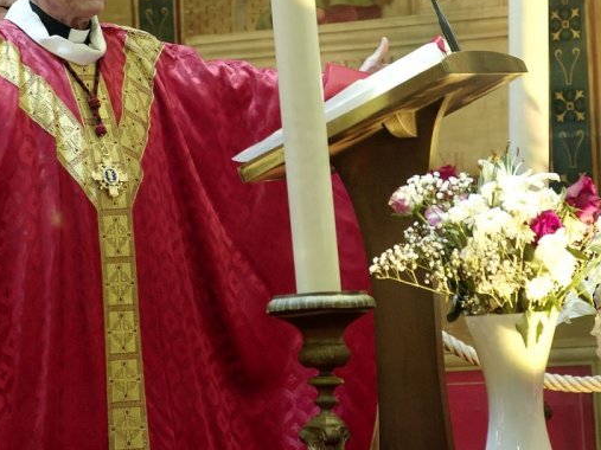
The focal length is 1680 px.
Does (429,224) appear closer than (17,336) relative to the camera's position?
Yes

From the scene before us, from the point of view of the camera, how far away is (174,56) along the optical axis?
4.01 metres

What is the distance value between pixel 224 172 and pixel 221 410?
1.84 ft

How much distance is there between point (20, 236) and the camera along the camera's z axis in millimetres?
3638

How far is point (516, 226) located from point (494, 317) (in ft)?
0.53

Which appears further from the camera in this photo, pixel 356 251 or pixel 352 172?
pixel 356 251

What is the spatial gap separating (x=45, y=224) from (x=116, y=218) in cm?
17

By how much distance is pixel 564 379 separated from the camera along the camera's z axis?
391 cm

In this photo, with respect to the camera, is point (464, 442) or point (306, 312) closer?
point (306, 312)

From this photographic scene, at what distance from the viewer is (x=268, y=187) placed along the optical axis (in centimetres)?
395

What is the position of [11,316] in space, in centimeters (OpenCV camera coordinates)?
(-62, 20, 362)

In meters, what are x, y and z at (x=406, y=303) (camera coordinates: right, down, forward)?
(0.20, 0.15, 3.20)

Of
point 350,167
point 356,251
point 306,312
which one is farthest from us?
point 356,251

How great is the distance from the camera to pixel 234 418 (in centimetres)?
383

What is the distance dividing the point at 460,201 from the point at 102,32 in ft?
4.83

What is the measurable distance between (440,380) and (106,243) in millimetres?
929

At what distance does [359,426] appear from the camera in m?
3.82

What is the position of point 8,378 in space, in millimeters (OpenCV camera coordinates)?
(-618, 325, 3591)

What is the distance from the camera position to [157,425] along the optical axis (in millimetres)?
3687

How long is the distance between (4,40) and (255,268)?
2.54ft

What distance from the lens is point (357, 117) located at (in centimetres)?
299

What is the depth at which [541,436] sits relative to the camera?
272cm

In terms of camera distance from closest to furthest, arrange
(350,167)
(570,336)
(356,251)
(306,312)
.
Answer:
(306,312) < (350,167) < (356,251) < (570,336)
